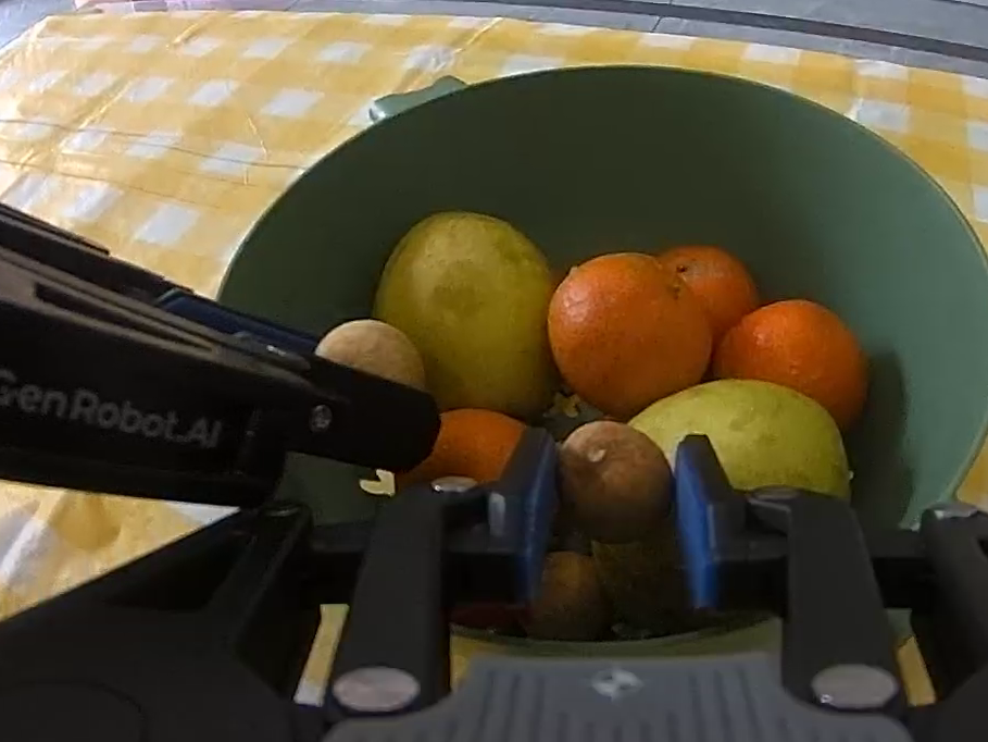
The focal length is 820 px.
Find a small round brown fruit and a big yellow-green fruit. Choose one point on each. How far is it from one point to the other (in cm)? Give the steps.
Small round brown fruit: at (614, 472), depth ≈ 13.9 cm
Big yellow-green fruit: at (463, 286), depth ≈ 22.4 cm
Difference across the image ≈ 5.1 cm
Depth difference = 22.4 − 13.9 = 8.5 cm
Straight-line distance = √(difference across the image² + depth difference²) = √(5.1² + 8.5²) = 9.9 cm
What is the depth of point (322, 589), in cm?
8.7
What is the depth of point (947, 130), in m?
0.38
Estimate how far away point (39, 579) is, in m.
0.21
